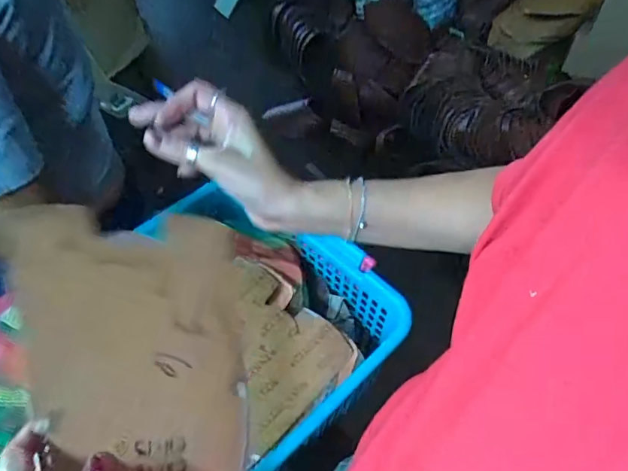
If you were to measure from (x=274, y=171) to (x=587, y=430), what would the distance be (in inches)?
11.77

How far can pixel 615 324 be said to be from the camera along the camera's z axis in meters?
0.164

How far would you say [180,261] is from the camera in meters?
0.435

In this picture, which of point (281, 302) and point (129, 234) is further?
point (281, 302)

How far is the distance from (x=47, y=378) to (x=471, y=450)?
280mm

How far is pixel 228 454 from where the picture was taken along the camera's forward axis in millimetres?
372

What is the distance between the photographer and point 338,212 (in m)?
0.420

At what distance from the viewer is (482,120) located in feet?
4.035

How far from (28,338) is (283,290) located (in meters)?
0.271

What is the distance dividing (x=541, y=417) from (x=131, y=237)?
13.24 inches

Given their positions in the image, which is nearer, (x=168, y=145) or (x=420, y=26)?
(x=168, y=145)

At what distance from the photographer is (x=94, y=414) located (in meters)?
0.348

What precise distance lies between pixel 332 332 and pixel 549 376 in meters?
0.382

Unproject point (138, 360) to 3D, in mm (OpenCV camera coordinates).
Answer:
(-128, 92, 378)

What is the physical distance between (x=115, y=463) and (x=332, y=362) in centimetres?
25.4

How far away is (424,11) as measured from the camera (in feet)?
5.555

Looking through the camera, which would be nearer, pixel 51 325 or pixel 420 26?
pixel 51 325

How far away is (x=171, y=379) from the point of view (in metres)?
0.382

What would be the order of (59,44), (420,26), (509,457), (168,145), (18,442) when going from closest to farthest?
(509,457) < (18,442) < (168,145) < (59,44) < (420,26)

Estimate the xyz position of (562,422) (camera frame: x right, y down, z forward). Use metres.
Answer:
(0.088, 0.066, 0.172)

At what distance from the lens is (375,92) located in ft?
6.015

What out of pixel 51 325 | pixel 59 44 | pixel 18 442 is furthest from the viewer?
pixel 59 44

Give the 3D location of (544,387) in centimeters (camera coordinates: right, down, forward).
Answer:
(8.4, 5.5, 17.8)
